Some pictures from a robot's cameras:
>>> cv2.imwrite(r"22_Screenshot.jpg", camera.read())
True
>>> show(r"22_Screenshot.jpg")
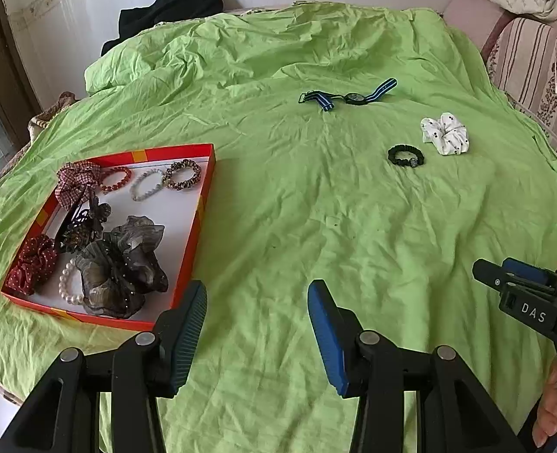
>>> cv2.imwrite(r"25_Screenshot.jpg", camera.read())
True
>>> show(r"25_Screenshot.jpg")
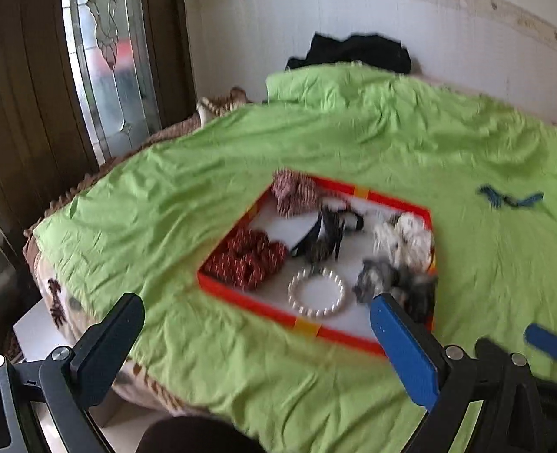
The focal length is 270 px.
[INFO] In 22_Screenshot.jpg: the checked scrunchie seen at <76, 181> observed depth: 12.5 inches.
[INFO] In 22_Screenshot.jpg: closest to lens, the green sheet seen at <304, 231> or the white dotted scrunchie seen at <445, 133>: The green sheet.
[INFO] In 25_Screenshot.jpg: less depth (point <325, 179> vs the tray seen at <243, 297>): The tray seen at <243, 297>.
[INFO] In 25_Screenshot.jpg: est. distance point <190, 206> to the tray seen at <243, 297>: 8.0 inches.
